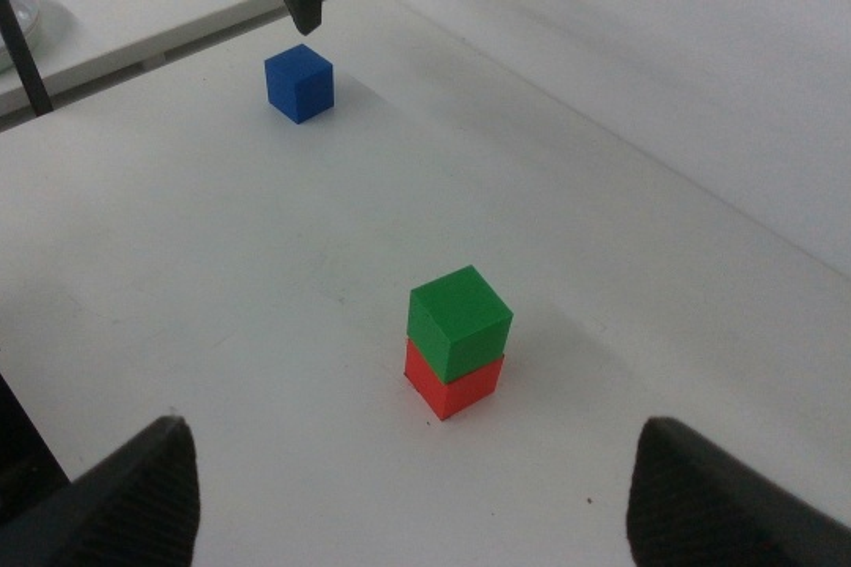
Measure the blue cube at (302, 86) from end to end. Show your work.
Physical size: about 7.0 cm
Edge pixels: (285, 50), (316, 116)
Size in pixels = sqrt((316 - 285)^2 + (116 - 50)^2) = 73 px
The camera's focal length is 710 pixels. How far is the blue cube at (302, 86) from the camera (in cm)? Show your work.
Depth = focal length * physical size / size in pixels = 710 * 7.0 / 73 = 68.1 cm
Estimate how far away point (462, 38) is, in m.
0.841
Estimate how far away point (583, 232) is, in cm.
65.6
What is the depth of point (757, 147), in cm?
62.5
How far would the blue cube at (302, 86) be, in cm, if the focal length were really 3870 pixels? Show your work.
Depth = focal length * physical size / size in pixels = 3870 * 7.0 / 73 = 371.1 cm
